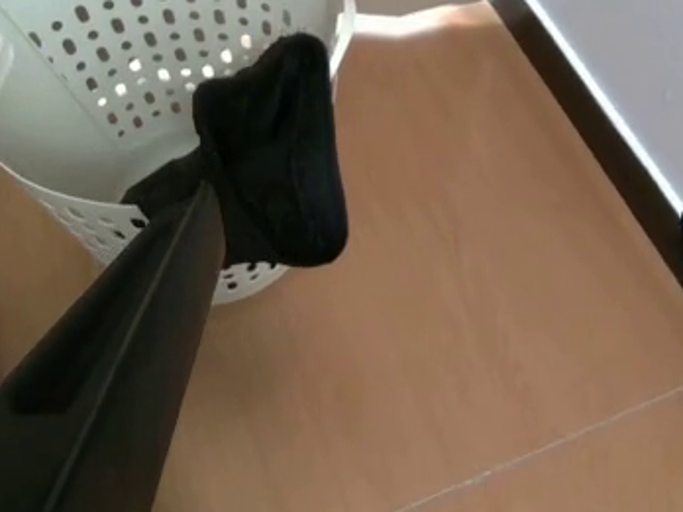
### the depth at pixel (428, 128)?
1113 millimeters

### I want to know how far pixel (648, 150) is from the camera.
931 millimeters

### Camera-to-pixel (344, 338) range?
915 millimeters

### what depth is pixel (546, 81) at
1154 millimeters

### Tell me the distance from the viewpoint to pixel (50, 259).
990 millimeters

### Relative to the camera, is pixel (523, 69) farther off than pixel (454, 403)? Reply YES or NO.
YES

